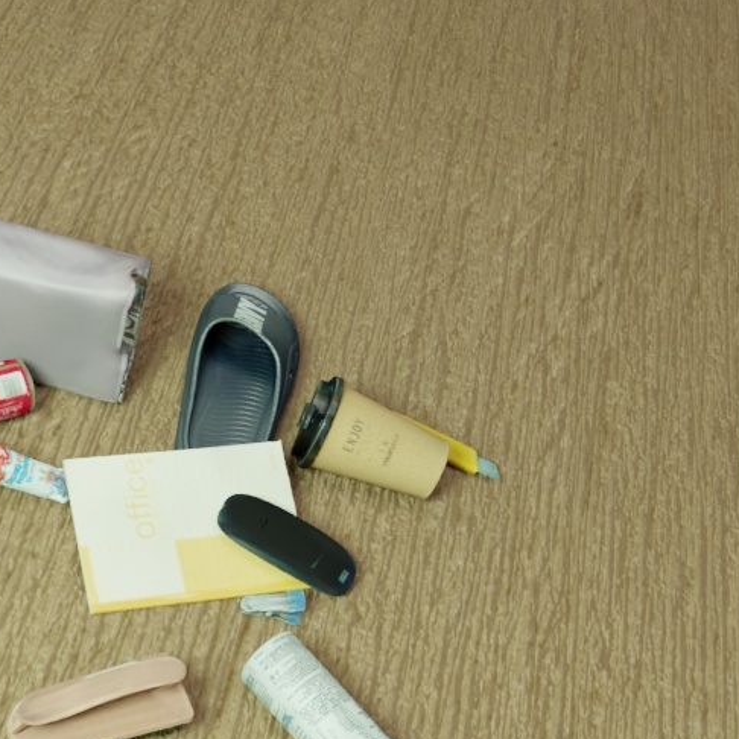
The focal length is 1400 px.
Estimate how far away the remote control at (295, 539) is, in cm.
123.7
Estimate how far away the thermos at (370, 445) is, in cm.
131.5
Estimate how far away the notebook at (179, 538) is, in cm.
123.9
